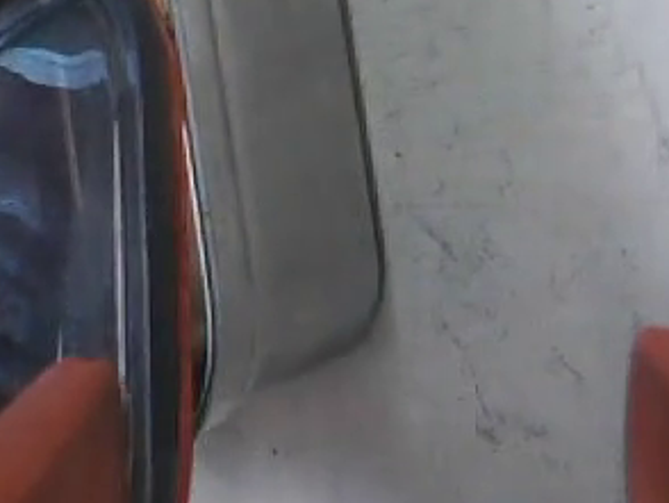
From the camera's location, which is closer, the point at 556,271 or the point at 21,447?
the point at 21,447

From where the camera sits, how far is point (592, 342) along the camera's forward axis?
0.250m

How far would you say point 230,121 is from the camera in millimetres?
264

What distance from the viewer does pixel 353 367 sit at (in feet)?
1.053

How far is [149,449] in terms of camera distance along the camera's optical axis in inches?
9.49

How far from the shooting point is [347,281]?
294 millimetres

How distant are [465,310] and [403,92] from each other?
0.057 meters

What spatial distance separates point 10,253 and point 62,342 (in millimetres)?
33

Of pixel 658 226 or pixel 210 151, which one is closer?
pixel 658 226

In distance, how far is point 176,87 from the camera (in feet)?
0.820

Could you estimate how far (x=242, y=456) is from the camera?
1.230 ft

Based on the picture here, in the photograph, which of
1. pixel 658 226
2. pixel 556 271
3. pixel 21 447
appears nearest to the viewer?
pixel 21 447

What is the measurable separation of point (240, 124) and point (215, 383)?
0.061 metres

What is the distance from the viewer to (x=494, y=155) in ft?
0.865

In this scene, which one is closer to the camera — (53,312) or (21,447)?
(21,447)

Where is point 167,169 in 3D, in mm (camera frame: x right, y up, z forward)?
(-36, 18, 244)

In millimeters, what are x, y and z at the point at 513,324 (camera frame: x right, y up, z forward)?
(42, -17, 268)

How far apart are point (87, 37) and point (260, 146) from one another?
48mm

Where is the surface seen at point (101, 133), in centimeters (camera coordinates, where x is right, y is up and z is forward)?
(-5.2, 2.6, 25.0)

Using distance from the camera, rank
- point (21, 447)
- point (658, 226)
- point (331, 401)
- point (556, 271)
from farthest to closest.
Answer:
point (331, 401) → point (556, 271) → point (658, 226) → point (21, 447)

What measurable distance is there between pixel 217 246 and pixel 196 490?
0.170 metres

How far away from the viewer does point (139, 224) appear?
242 mm

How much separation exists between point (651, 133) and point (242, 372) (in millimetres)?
112
